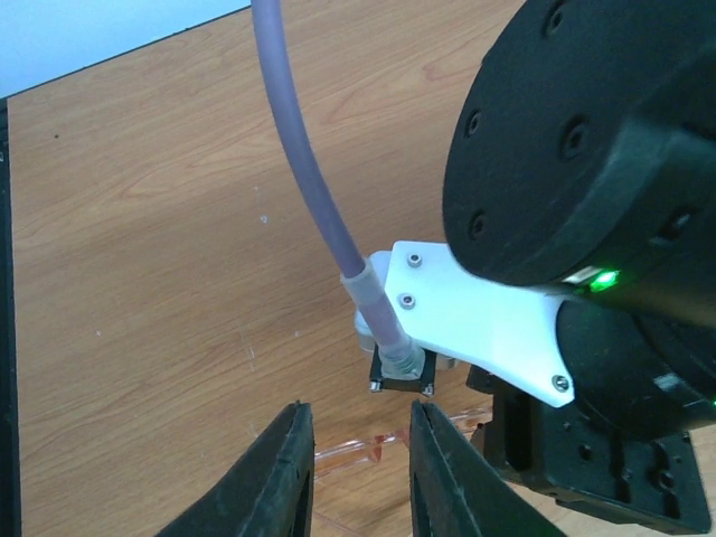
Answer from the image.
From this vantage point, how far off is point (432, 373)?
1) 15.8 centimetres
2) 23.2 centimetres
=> 1
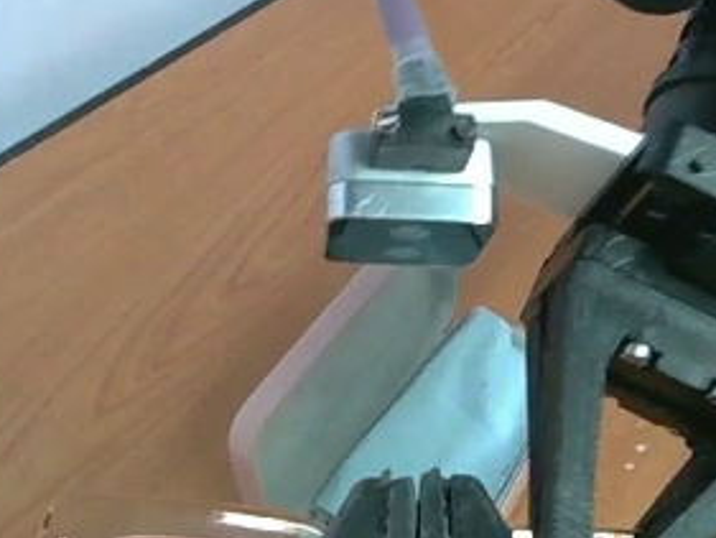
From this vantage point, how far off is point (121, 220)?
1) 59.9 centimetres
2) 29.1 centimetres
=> 1
